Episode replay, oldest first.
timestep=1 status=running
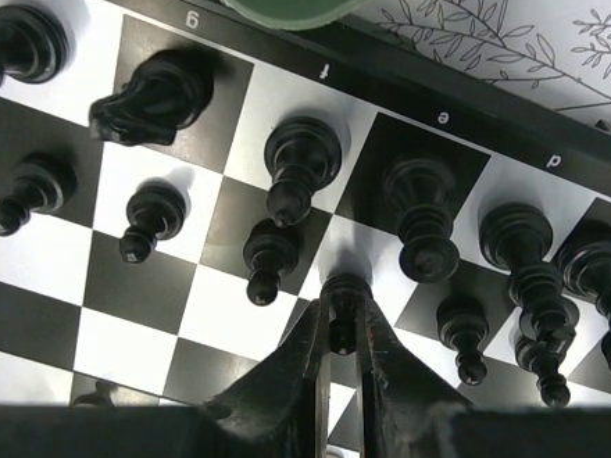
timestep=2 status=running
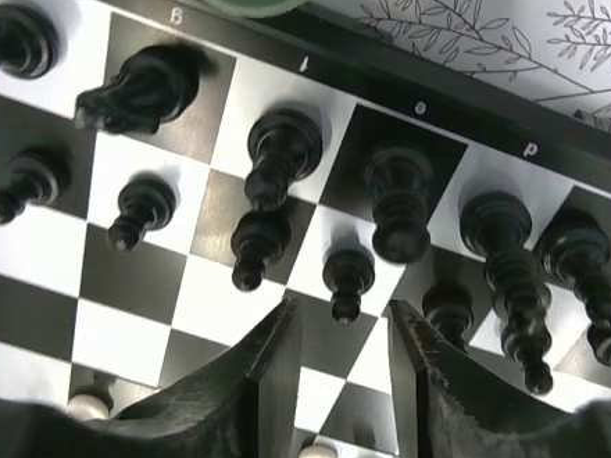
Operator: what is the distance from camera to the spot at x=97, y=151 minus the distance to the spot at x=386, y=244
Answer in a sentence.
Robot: That's about 4.1 centimeters.
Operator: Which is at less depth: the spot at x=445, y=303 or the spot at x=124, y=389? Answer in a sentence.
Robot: The spot at x=445, y=303 is closer to the camera.
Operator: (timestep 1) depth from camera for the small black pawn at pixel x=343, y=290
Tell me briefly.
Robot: Around 15.5 centimeters.
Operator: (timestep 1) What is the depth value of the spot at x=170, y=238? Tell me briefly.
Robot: Roughly 15.4 centimeters.
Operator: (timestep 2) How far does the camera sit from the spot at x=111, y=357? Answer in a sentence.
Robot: The spot at x=111, y=357 sits about 19.7 centimeters away.
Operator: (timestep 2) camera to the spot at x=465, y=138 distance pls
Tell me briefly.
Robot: Around 14.0 centimeters.
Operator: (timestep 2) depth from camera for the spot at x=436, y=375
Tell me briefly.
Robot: 9.2 centimeters.
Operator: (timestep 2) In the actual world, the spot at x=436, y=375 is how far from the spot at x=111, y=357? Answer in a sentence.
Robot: I'd say 14.1 centimeters.
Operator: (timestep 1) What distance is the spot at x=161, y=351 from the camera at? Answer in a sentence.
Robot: That's 18.6 centimeters.
